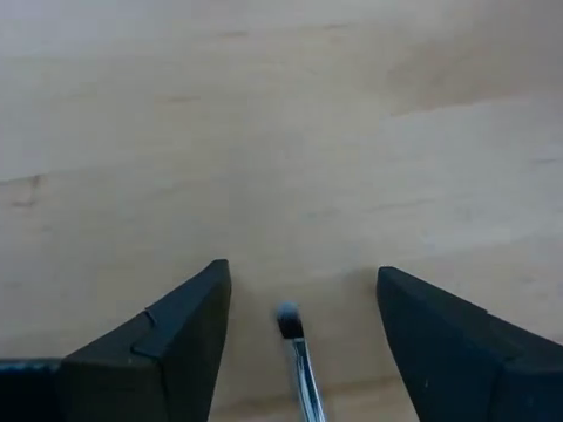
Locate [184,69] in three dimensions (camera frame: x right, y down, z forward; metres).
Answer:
(-0.026, -0.038, 0.103)

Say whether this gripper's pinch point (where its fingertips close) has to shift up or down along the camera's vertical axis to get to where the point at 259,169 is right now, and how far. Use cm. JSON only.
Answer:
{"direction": "up", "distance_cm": 3.1}

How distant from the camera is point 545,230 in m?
0.105

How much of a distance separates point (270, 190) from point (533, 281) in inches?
2.94

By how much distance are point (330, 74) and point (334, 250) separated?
1.89 inches

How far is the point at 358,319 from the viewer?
0.099 m

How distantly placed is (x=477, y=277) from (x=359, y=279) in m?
0.031

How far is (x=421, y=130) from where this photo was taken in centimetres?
10.5

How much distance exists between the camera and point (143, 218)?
0.097m

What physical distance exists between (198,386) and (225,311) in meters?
0.024

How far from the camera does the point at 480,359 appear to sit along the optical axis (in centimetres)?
6.3

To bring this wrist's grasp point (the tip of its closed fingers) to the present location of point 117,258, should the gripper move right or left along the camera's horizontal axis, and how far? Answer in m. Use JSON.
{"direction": "left", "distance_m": 0.048}

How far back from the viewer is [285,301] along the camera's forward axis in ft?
0.325

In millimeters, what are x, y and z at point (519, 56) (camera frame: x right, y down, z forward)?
(66, -43, 108)

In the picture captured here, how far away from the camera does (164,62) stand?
10.2cm

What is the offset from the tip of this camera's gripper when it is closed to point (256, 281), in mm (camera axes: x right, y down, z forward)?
(-13, -2, -11)

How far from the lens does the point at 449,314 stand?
0.247 feet

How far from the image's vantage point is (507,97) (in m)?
0.107

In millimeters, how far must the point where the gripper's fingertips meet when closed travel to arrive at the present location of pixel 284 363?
23

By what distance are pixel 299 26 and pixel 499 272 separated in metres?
0.086

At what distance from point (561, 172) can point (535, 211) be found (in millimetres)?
13

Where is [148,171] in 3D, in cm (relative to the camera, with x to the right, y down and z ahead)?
(-3.5, -1.0, 9.9)
